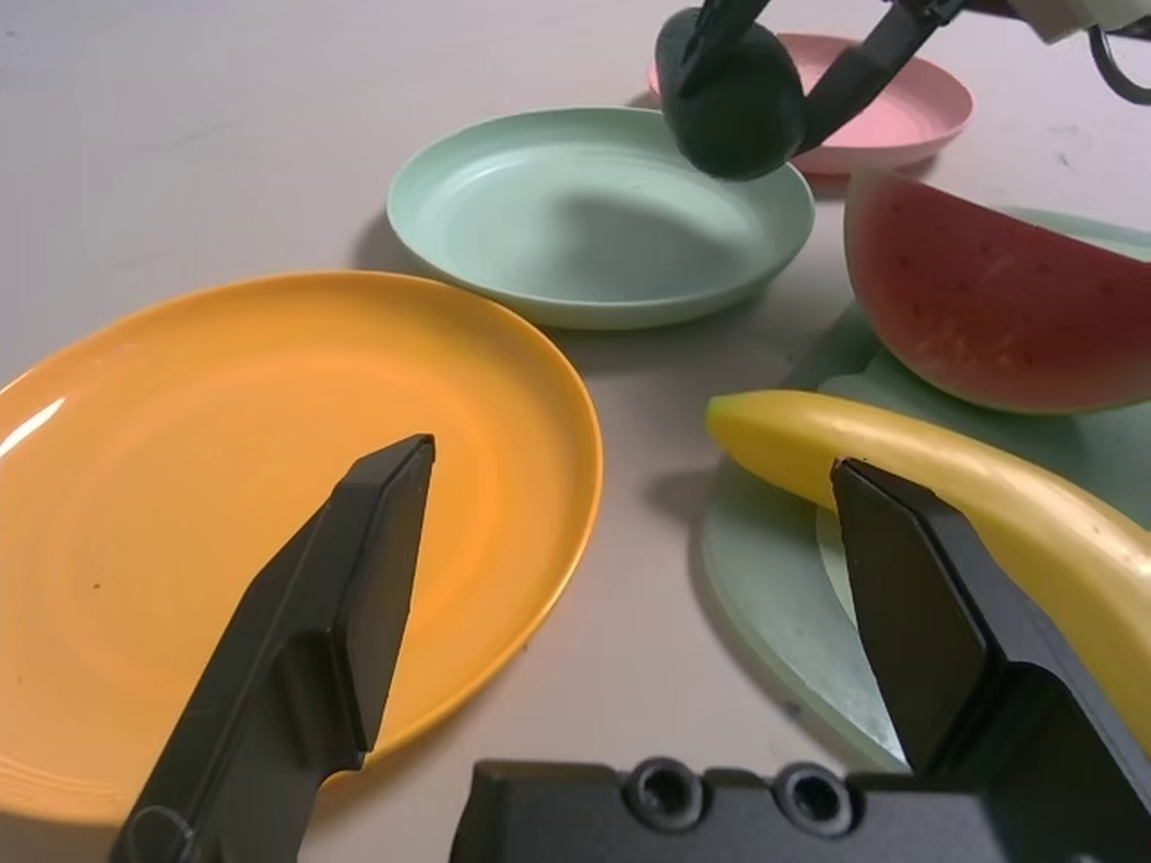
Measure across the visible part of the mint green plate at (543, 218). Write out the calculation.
True size ≈ 19.6 cm
Edge pixels: (391, 218), (813, 218)
Size in the image = 813 − 391 = 422 px
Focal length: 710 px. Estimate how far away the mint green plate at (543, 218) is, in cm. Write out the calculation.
Depth = focal length × true size ÷ size in the image = 710 × 19.6 ÷ 422 = 33.0 cm
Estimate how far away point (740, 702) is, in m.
0.187
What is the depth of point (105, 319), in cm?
30.0
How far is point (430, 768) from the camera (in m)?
0.175
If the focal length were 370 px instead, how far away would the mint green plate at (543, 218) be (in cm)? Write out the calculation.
Depth = focal length × true size ÷ size in the image = 370 × 19.6 ÷ 422 = 17.2 cm
